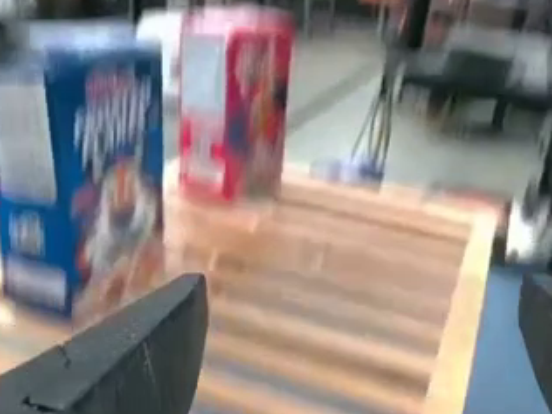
Could you tell me how far apart the surface at (234, 166) and the surface at (98, 399) really are? ~32.6 centimetres
So how far away from us is the surface at (124, 6) in this picture? ~440.1 centimetres
At what distance from the camera does the surface at (98, 399) appear? ~6.7 centimetres
What's the camera's distance to the surface at (234, 166)? ~38.9 centimetres
closer one? the surface at (465, 49) / the surface at (18, 151) The surface at (18, 151)
How long would a straight line from the surface at (124, 6) to the surface at (18, 151) be? ~456.5 centimetres
I'm trying to tell which is farther from the camera, the surface at (193, 365) or the surface at (27, 7). The surface at (27, 7)
How far is the surface at (27, 7) away from the surface at (193, 365)? ~522.1 centimetres
